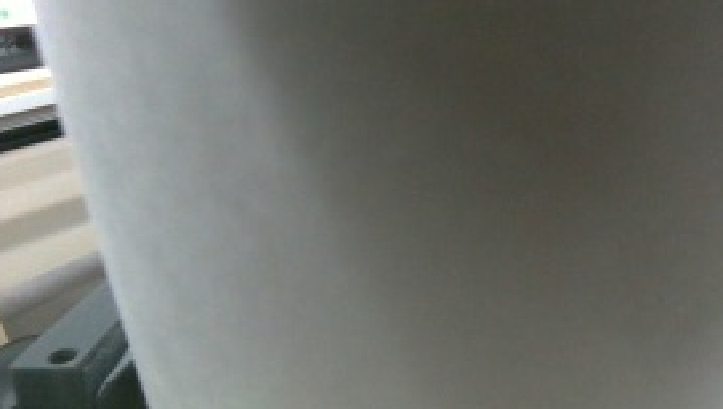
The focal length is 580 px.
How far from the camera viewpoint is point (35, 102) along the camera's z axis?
1.261 metres

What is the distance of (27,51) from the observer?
1.583 meters

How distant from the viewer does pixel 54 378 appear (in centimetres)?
6.6

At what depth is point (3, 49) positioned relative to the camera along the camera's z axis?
5.226 ft

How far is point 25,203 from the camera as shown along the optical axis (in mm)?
1451

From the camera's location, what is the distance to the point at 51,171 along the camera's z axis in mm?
1489

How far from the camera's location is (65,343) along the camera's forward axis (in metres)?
0.070

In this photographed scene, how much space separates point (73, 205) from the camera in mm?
1552
